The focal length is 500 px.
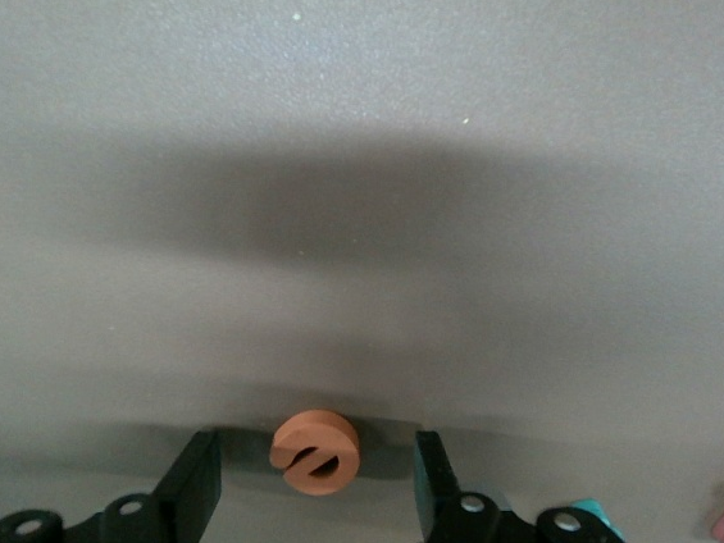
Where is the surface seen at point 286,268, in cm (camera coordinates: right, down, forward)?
(-2.1, -0.1, 13.6)

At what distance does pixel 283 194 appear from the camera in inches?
5.12

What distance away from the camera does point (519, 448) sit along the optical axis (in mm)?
157

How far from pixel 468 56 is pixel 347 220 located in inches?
1.99

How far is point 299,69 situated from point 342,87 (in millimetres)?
12

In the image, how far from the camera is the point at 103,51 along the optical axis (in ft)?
0.39

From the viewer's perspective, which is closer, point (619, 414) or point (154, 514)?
point (154, 514)

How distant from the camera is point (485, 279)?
0.458ft

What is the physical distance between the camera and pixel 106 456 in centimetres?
15.3

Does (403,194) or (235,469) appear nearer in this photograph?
(403,194)

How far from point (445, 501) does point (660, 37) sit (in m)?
0.12

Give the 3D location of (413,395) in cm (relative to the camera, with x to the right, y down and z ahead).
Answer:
(1.5, 3.7, 15.0)

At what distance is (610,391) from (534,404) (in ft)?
0.08

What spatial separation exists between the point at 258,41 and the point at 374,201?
0.05 meters

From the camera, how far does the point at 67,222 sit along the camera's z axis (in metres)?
0.13

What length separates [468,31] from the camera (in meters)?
0.12

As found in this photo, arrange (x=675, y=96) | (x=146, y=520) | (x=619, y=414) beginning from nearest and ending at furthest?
(x=146, y=520)
(x=675, y=96)
(x=619, y=414)

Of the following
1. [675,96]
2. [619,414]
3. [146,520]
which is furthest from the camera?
[619,414]

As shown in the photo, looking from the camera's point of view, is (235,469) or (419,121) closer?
(419,121)

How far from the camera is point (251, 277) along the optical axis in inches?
5.38

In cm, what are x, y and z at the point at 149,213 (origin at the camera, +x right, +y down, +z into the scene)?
(-5.7, -1.6, 13.0)

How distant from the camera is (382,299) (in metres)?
0.14
